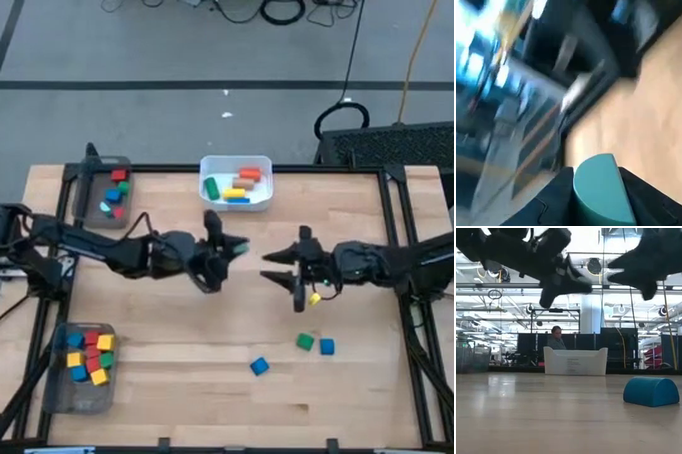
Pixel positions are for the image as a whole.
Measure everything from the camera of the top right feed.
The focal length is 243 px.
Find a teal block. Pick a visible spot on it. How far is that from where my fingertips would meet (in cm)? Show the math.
Where the fingertips would meet: pixel (597, 178), depth: about 11.0 cm
Teal block: pixel (596, 195), depth: about 8.1 cm
Ahead = object depth - fingertip depth = 8.1 - 11.0 = -2.9 cm
Right of the fingertips: about -0.3 cm
Down from the fingertips: about 0.1 cm
Distance = sqrt(ahead^2 + right^2 + down^2) = sqrt((-2.9)^2 + (-0.3)^2 + 0.1^2) = 2.9 cm
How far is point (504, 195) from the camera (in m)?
3.667
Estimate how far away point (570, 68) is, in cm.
20.4
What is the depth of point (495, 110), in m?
4.116
